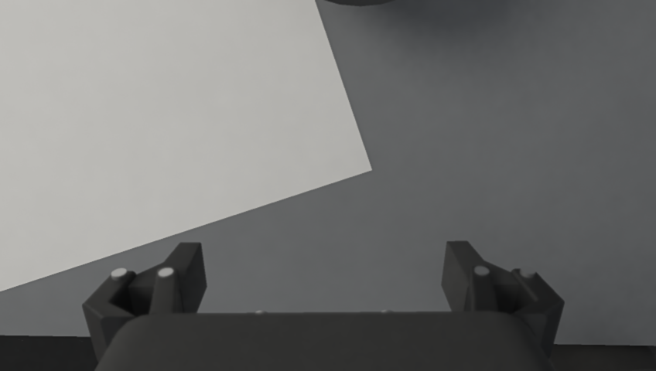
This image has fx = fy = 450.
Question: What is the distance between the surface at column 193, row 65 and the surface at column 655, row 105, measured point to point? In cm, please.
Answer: 31.6 cm

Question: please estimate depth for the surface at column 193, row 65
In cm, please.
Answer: 29.1 cm

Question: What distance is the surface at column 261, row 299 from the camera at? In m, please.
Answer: 0.376 m

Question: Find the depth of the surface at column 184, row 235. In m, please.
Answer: 0.347 m

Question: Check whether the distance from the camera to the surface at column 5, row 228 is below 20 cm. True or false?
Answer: false

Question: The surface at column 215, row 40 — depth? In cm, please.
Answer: 28.4 cm

